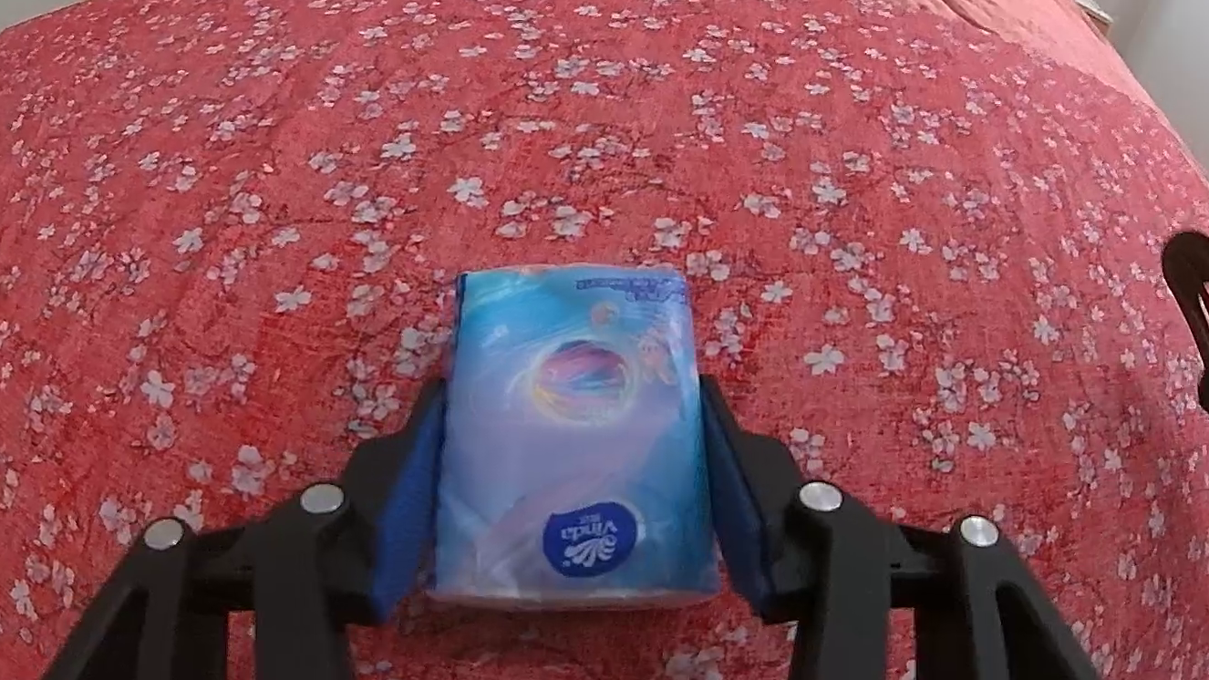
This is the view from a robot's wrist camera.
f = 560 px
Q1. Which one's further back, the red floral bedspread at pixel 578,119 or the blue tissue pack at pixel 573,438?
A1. red floral bedspread

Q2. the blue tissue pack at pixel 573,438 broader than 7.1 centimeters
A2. no

